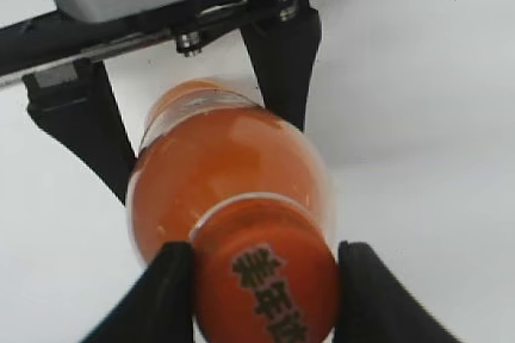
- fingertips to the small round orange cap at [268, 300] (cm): 1.3
